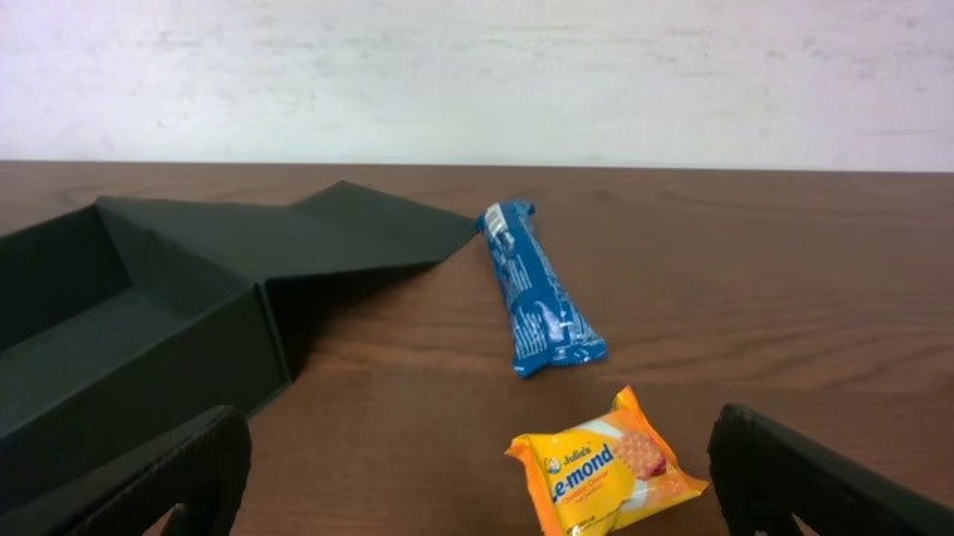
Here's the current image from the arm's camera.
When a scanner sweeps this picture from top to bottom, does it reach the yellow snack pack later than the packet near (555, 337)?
Yes.
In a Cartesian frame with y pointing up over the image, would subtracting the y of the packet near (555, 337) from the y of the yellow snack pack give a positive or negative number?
Negative.
